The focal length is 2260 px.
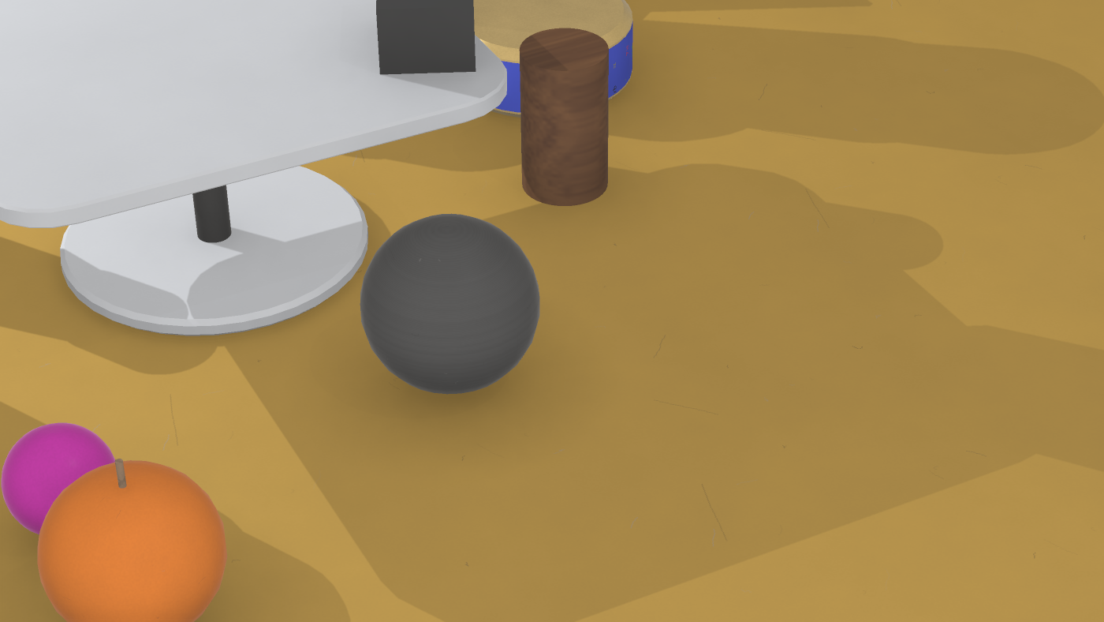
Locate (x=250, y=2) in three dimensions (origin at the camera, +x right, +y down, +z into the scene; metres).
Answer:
(-0.122, -0.124, 0.912)

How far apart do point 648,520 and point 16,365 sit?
0.845 ft

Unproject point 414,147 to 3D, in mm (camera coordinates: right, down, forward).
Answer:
(-61, -72, 1001)

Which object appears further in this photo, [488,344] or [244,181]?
[244,181]

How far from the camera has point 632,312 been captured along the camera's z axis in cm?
89.6

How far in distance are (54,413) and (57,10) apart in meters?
0.170

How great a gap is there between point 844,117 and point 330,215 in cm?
24.2

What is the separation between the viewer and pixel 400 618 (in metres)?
0.753

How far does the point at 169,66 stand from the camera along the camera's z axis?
0.869 m

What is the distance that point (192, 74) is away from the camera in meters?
0.864

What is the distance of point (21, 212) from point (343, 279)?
0.521ft

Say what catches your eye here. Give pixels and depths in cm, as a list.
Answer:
- block (426,36): 85.4 cm
- cylinder (564,116): 93.5 cm

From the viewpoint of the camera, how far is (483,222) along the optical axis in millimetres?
835

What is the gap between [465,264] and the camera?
0.813 m

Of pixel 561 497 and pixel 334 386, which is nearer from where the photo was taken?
pixel 561 497

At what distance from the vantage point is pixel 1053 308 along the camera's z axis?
896 mm

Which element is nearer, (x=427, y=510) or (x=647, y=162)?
(x=427, y=510)

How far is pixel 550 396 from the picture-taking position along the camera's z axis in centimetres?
85.2
